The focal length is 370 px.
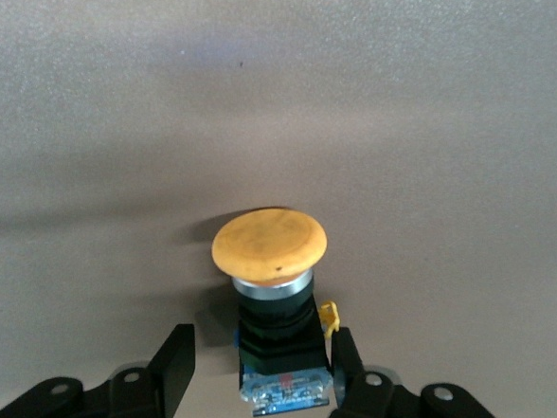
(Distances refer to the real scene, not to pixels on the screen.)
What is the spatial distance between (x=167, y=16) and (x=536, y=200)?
154 millimetres

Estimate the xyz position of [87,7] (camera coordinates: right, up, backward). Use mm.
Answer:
(-55, 58, -107)

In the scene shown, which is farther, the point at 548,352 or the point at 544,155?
the point at 548,352

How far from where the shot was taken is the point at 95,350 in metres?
0.158

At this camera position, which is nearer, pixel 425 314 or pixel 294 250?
pixel 294 250

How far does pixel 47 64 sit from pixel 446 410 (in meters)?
0.151

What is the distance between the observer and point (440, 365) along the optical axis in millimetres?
184

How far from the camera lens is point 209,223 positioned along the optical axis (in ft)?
0.455

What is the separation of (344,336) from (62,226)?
114mm

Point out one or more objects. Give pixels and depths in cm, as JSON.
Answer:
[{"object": "button", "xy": [273, 299], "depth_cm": 12.3}]

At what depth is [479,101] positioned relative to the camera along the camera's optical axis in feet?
0.424

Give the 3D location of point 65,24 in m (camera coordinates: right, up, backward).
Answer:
(-0.062, 0.054, -0.108)

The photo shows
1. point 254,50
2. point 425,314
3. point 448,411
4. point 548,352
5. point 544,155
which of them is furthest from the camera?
point 548,352

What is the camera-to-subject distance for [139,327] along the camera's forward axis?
15.6cm

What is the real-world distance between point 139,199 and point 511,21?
0.139 meters

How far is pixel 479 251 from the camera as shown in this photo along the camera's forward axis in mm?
157

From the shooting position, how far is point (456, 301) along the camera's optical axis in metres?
0.167

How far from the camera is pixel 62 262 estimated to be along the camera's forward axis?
0.140 m
